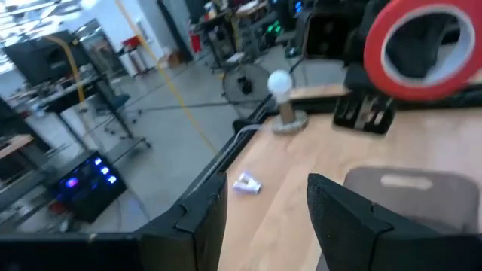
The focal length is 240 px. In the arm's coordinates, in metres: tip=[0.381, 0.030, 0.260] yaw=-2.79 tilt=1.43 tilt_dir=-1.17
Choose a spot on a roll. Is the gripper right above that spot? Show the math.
Roll: pixel (446, 80)
Where the gripper would land: below the picture
Offset right in the picture ≈ 0.116 m
Offset up in the picture ≈ 0.059 m
Picture right, in the arm's axes = (cos(yaw), sin(yaw)) = (cos(-2.79), sin(-2.79)) = (-0.939, -0.344)
Picture up, in the arm's axes = (-sin(yaw), cos(yaw)) = (0.344, -0.939)
Move = offset right × picture right + offset up × picture up = 0.116 × (-0.939, -0.344) + 0.059 × (0.344, -0.939) = (-0.089, -0.095) m
Goal = tip + move = (0.381, 0.030) + (-0.089, -0.095) = (0.292, -0.065) m
Distance to move = √((-0.089)² + (-0.095)²) = 0.130 m
Lined up (within 0.02 m)? 0.130 ≥ 0.02, so no
